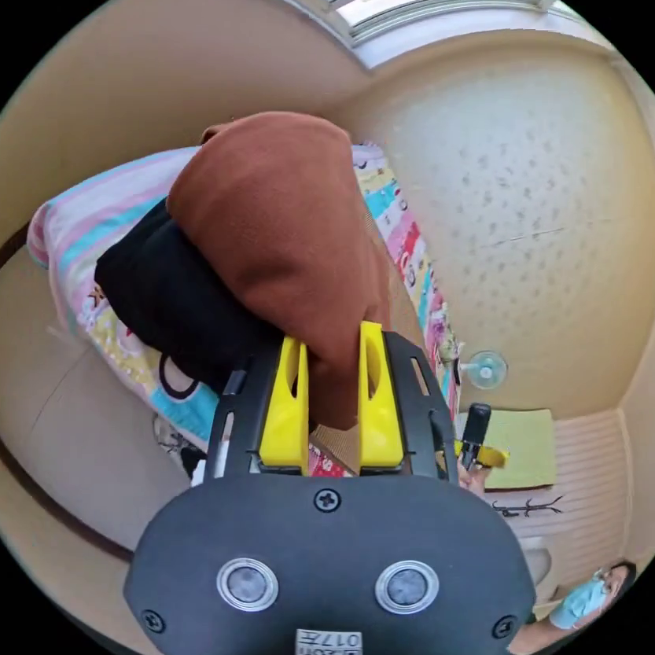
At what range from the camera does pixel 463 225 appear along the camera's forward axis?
119.8 cm

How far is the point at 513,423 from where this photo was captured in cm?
175.5

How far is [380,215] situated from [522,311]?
1.387 metres

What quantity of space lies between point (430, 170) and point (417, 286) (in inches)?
30.36

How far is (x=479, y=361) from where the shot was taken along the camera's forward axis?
1.559 meters

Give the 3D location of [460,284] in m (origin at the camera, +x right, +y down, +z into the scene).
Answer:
(0.991, -0.325, 1.459)

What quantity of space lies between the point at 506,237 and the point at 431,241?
53.4cm

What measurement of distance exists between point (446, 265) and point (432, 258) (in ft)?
0.384

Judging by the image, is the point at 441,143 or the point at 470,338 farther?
the point at 470,338

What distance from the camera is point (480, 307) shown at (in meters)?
1.484

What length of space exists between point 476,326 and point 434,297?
56.6 centimetres

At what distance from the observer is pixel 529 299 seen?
4.009 feet

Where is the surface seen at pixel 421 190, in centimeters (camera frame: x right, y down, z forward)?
(59.6, -88.7, 119.4)

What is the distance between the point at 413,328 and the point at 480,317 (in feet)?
3.228

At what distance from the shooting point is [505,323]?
1.444m

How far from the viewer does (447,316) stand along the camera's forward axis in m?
1.322

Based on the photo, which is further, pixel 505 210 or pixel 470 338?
pixel 470 338

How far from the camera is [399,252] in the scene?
1.015 m

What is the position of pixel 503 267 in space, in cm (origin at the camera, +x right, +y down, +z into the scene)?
(122.4, -42.0, 121.4)

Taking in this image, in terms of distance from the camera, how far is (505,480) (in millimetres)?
1384
